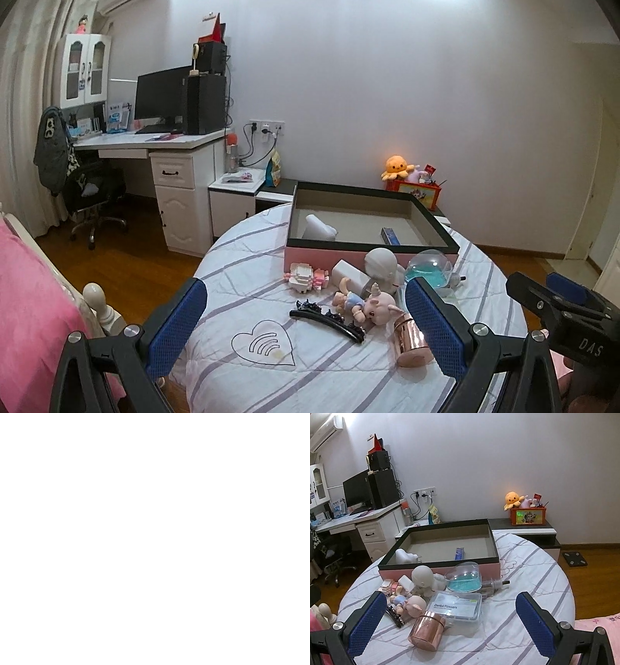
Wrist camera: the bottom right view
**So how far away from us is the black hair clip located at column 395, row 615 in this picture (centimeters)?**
Around 23.8 centimeters

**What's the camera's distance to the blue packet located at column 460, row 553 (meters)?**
Around 0.398 meters

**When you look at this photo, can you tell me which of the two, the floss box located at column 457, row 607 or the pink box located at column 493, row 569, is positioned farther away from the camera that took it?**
The pink box

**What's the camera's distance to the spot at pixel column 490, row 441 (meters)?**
Around 1.240 meters

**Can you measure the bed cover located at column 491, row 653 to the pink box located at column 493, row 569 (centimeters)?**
Around 16.6 centimeters

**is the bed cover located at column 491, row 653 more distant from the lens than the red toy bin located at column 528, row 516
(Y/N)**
N

